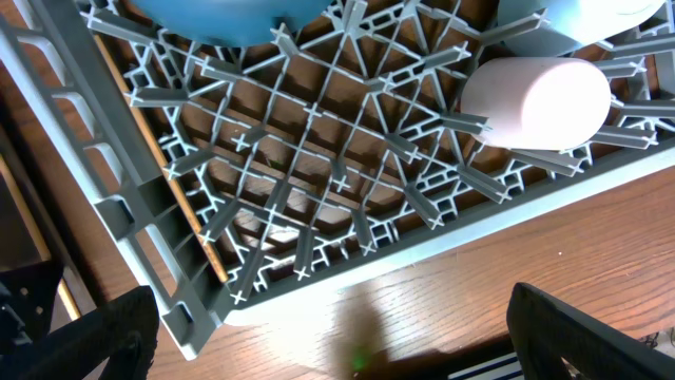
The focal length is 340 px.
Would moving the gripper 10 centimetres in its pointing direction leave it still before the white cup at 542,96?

Yep.

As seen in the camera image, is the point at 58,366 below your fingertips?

Yep.

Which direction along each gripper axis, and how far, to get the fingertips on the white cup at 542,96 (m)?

0.130 metres to the right, 0.035 metres up, 0.147 metres forward.

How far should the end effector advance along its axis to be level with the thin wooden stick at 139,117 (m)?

0.217 metres.

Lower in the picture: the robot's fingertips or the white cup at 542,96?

The robot's fingertips.

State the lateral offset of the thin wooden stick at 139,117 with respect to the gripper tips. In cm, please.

16.8 centimetres to the left.

